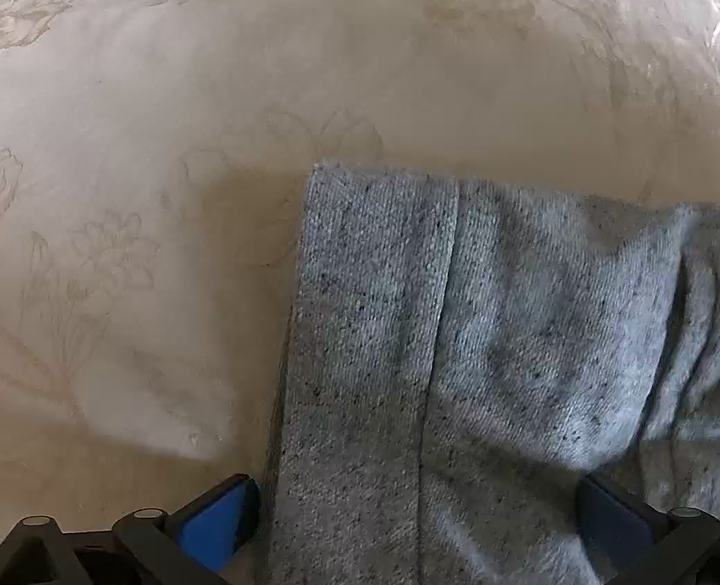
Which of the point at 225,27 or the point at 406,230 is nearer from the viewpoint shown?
the point at 406,230

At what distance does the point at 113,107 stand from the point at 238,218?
0.083m

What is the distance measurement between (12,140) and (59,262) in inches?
2.95

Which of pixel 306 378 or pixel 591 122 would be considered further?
pixel 591 122

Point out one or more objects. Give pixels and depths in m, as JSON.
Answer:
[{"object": "cream bedspread", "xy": [75, 110], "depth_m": 0.180}]

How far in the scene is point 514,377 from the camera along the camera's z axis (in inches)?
4.93

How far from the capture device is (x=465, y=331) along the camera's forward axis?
128 mm

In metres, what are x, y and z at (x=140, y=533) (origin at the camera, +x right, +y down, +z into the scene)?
(-0.043, 0.043, 0.083)

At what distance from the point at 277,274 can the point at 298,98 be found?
0.070 metres

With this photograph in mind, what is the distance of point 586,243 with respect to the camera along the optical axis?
13.1cm

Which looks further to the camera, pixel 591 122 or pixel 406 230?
pixel 591 122

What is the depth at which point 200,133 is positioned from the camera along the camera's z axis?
0.565 feet

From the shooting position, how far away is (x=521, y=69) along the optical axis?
181mm

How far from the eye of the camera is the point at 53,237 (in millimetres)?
158

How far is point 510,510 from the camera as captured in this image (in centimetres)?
11.9

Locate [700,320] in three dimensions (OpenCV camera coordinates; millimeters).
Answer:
(100, 5, 128)

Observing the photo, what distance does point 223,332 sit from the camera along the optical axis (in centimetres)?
14.5

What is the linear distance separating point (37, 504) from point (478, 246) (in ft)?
0.502
